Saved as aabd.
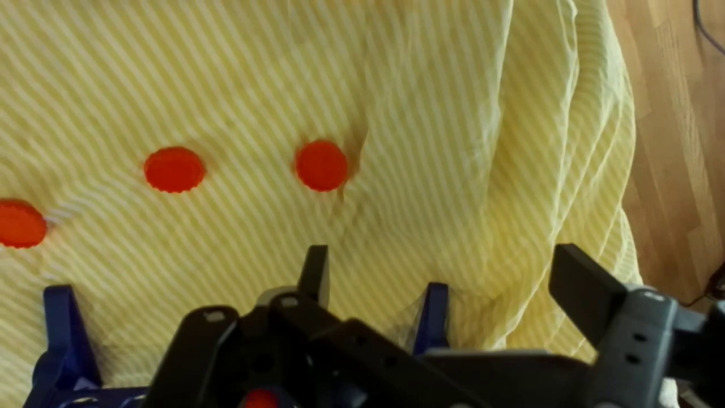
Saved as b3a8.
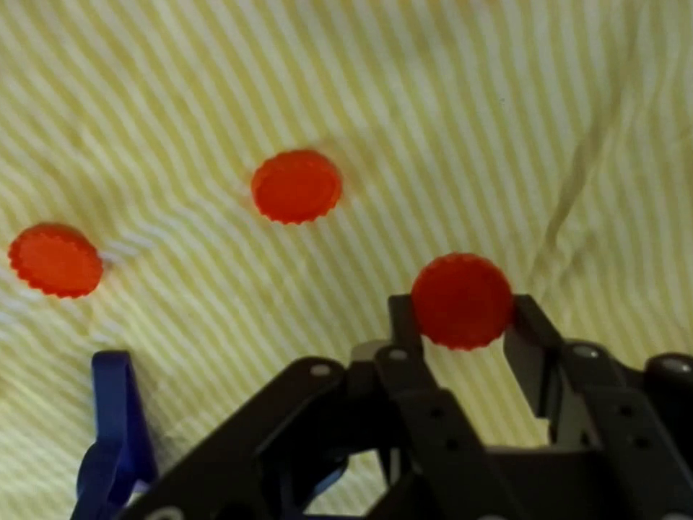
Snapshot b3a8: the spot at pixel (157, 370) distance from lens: 24.4cm.
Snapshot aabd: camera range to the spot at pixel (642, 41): 108.1cm.
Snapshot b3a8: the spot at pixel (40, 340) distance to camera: 23.1cm.
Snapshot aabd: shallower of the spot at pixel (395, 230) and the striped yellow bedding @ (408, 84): The striped yellow bedding @ (408, 84).
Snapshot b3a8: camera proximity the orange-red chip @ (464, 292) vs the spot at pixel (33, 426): The orange-red chip @ (464, 292).
